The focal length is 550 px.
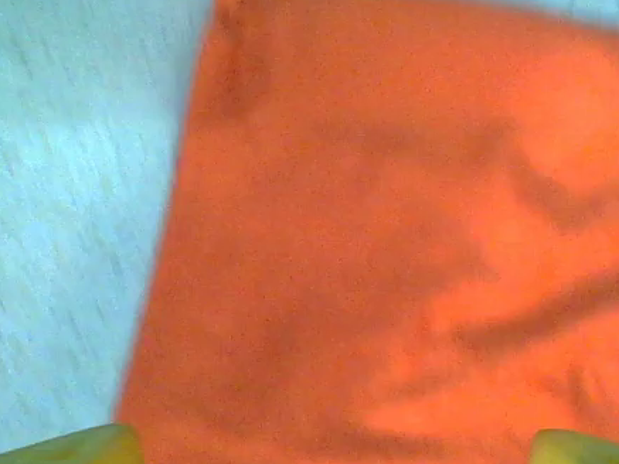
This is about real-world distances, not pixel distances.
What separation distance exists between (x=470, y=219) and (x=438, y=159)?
1.27 inches

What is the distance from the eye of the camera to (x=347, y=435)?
0.774ft

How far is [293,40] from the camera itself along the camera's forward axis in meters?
0.258

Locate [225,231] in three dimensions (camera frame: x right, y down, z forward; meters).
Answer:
(-0.036, 0.000, 0.243)

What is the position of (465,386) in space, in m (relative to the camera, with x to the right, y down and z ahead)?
(0.071, 0.071, 0.245)

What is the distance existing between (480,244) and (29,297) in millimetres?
200

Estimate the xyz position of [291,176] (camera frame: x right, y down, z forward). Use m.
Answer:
(-0.008, -0.025, 0.249)

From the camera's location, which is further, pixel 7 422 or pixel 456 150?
pixel 456 150

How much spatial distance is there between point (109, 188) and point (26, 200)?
3.4cm

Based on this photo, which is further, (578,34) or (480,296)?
(578,34)

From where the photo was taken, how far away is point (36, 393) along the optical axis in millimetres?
226

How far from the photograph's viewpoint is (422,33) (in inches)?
10.47

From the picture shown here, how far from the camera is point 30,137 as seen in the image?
0.239 meters

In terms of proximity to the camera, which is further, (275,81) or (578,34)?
(578,34)

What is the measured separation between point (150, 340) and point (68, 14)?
0.147m

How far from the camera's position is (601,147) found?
0.886ft

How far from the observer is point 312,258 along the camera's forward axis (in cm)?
24.5

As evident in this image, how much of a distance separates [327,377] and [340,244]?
59 mm

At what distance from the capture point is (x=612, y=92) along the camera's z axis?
27.5cm

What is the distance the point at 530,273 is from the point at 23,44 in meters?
0.249

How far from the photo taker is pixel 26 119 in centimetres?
24.0

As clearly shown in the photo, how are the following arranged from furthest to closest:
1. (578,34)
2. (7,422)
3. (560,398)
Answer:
(578,34)
(560,398)
(7,422)

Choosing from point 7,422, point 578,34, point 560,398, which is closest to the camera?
point 7,422
